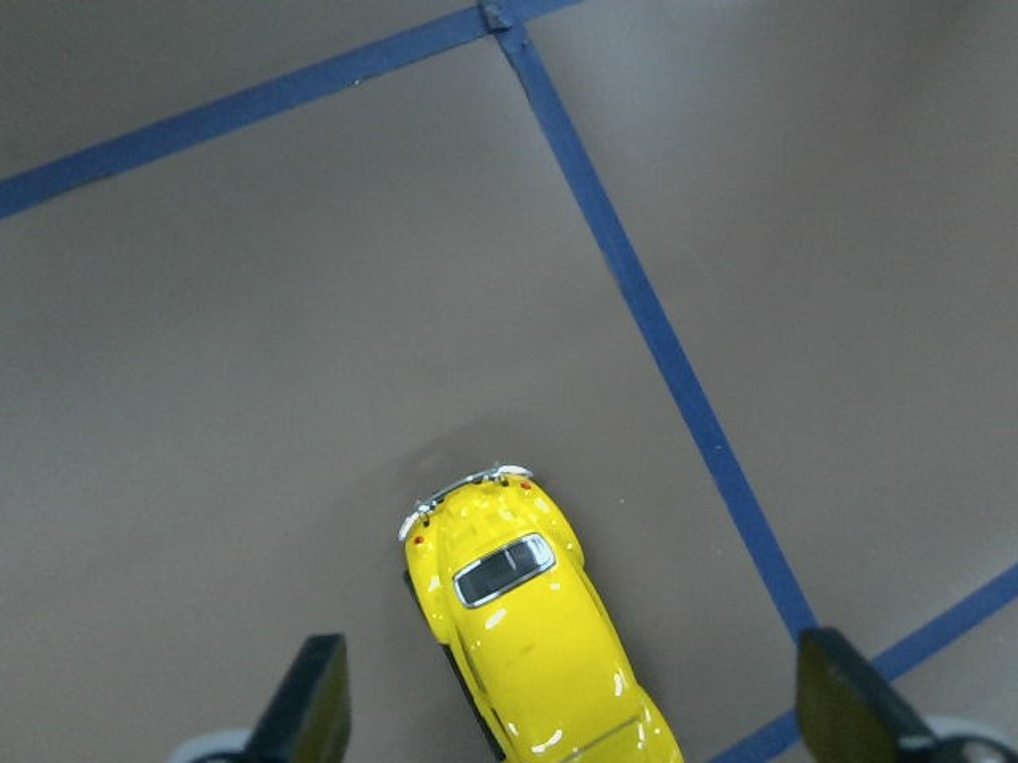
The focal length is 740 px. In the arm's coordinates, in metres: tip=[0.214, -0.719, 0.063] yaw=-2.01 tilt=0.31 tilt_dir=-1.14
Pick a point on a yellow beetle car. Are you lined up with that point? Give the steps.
Yellow beetle car: pixel (500, 584)
Where the gripper would land: (540, 625)
Gap right in the image ≈ -0.009 m
Gap up in the image ≈ 0.010 m
Image right, in the arm's axes = (cos(yaw), sin(yaw)) = (cos(-2.01), sin(-2.01)) = (-0.425, -0.905)
Image up, in the arm's axes = (-sin(yaw), cos(yaw)) = (0.905, -0.425)
Move = gap right * image right + gap up * image up = -0.009 * (-0.425, -0.905) + 0.010 * (0.905, -0.425) = (0.013, 0.004) m
New position = tip + move = (0.214, -0.719) + (0.013, 0.004) = (0.227, -0.715) m
Distance to move = sqrt(0.013^2 + 0.004^2) = 0.014 m
Lined up (within 0.02 m)? 0.014 < 0.02, so yes
